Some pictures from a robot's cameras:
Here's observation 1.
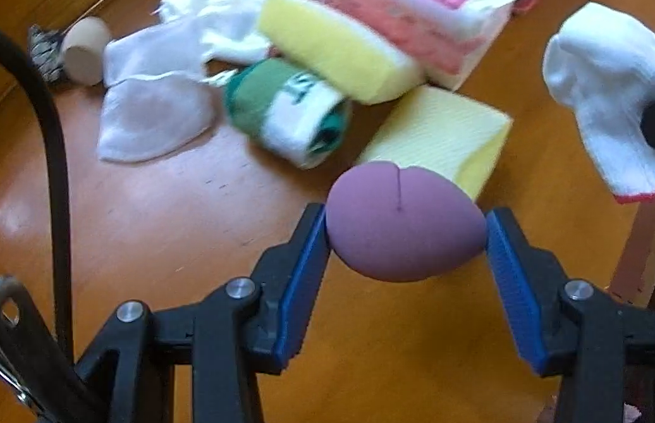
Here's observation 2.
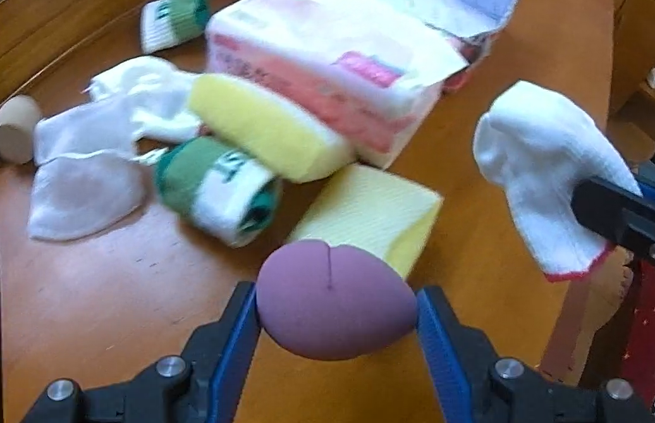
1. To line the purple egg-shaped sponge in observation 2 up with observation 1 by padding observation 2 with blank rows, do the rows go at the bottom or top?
Bottom.
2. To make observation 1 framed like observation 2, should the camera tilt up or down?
Up.
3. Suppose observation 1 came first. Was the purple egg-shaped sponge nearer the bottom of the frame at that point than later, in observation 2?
No.
